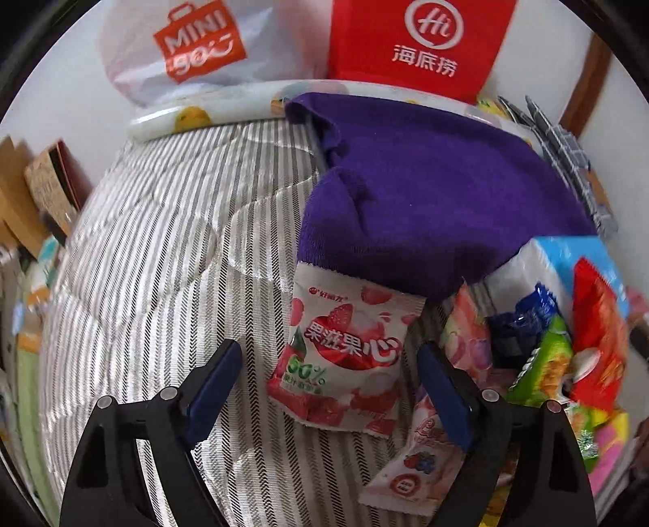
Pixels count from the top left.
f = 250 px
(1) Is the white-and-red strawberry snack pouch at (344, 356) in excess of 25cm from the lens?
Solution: No
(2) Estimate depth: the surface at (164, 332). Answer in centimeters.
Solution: 11.6cm
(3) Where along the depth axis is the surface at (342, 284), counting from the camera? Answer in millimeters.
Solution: 114mm
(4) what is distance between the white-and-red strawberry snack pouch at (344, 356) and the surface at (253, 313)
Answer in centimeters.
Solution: 5.5cm
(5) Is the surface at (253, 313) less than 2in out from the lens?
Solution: No
